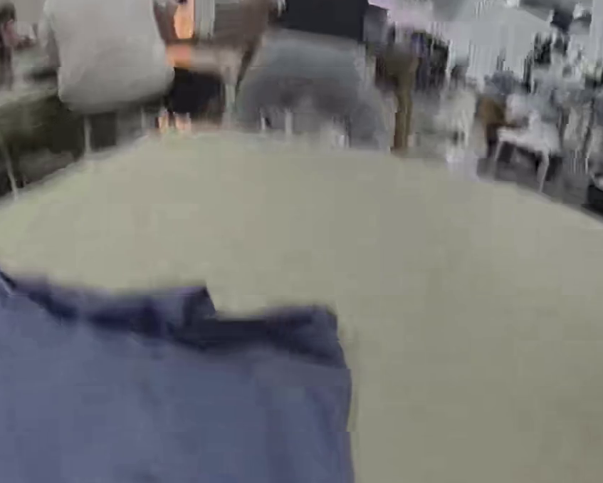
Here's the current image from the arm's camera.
far object the spot at [422, 448] vs the spot at [214, 160] - The spot at [214, 160].
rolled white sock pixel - Can't see any rolled white sock.
distance the spot at [160, 203] to the spot at [524, 457] - 48.9 centimeters.
distance camera to the shirt located at [85, 444] - 18.9 centimeters.
